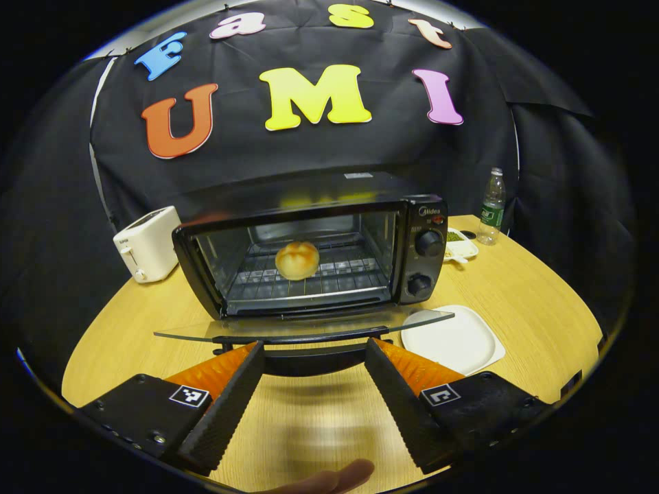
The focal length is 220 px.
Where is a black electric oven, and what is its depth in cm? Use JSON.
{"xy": [423, 247], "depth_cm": 22.4}
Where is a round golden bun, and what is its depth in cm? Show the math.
Location: (297, 260)
Edge pixels: (275, 261), (319, 261)
Span in pixels = 319 − 275 = 44 px
Real span ≈ 6.5 cm
Depth = focal length × real span ÷ span in pixels = 220 × 6.5 ÷ 44 = 32.5 cm
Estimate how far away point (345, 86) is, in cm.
47.8
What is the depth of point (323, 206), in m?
0.211
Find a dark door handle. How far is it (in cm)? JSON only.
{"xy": [310, 361], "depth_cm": 13.3}
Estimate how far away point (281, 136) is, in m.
0.549
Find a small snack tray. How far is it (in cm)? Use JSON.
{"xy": [461, 245], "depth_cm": 40.7}
